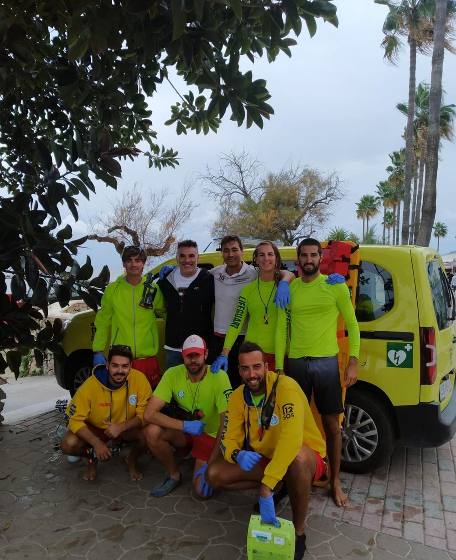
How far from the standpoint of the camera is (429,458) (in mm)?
4004

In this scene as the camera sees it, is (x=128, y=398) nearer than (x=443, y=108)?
Yes

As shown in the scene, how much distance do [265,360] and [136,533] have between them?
4.71ft

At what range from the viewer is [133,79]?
3.42 metres

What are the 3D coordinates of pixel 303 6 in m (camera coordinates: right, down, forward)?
(0.38, -1.40, 2.22)

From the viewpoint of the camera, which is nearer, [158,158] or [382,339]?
[382,339]

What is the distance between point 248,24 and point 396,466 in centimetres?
368

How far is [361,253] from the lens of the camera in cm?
361

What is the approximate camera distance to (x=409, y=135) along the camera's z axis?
63.0 feet

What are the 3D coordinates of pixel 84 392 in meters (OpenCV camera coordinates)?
(-1.21, 0.95, 3.66)

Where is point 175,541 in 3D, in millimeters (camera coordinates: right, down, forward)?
(-341, 1686, 2807)

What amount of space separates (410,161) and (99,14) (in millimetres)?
19611

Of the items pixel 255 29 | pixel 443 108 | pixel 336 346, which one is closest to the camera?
pixel 255 29

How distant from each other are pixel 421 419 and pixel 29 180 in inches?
163

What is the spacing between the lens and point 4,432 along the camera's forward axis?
4887mm

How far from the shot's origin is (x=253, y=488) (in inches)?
115

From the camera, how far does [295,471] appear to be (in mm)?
2643

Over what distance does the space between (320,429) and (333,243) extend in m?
1.51

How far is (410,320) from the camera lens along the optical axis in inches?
130

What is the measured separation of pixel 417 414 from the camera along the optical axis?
3301 millimetres

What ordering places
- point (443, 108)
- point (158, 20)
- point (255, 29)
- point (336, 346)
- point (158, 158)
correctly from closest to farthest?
point (158, 20)
point (255, 29)
point (336, 346)
point (158, 158)
point (443, 108)

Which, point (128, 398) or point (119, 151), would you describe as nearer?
point (119, 151)

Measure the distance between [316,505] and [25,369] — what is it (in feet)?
32.0
